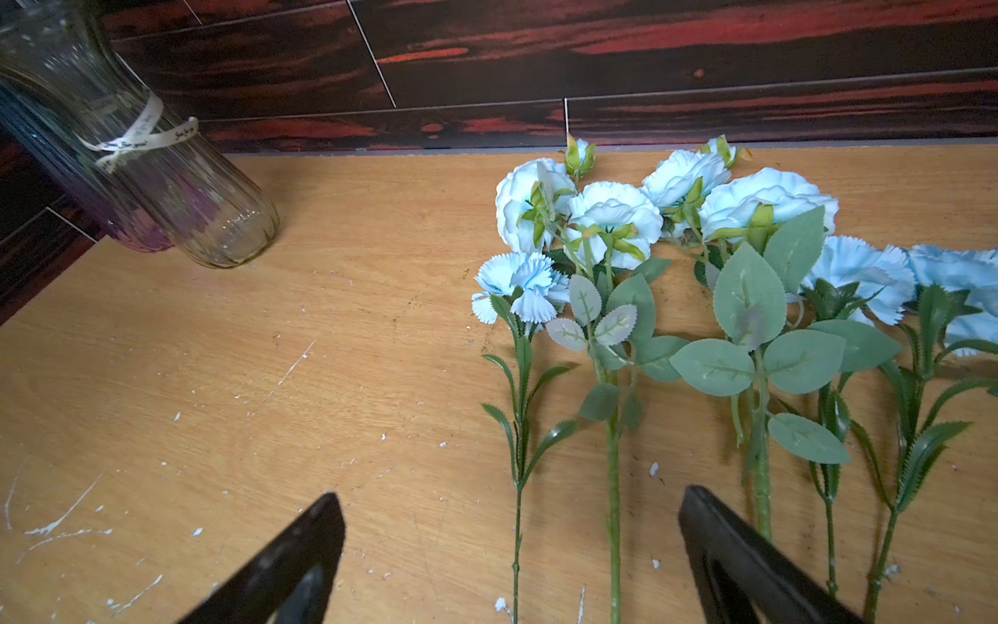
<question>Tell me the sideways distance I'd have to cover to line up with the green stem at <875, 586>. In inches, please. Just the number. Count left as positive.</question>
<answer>-6.9</answer>
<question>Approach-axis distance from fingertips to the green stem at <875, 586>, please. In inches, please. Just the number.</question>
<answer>1.3</answer>
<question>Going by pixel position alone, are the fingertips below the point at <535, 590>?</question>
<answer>no</answer>
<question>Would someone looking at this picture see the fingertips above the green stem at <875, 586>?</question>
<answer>yes</answer>
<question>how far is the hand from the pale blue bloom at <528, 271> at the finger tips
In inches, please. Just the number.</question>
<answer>6.7</answer>
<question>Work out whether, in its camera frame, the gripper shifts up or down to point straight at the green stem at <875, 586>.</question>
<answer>down</answer>
